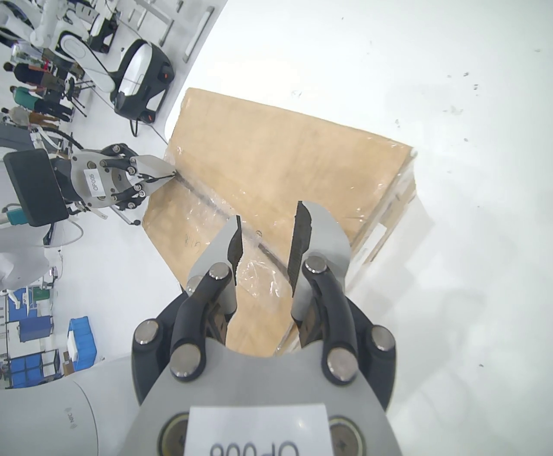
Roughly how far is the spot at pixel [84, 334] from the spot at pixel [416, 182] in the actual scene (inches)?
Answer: About 141.7 in
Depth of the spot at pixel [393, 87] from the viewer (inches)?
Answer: About 10.7 in
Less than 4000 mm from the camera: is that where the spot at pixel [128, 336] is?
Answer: Yes
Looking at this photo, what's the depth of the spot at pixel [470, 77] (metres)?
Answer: About 0.219 m
